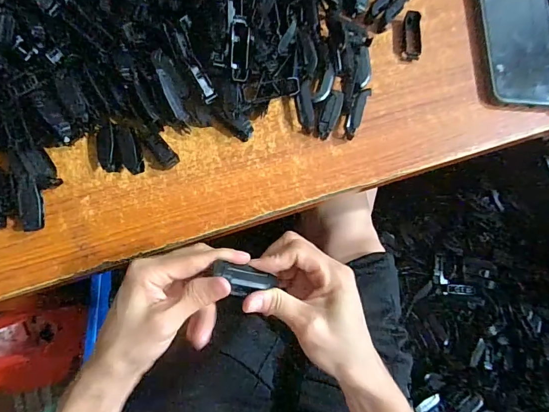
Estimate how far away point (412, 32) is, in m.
0.402
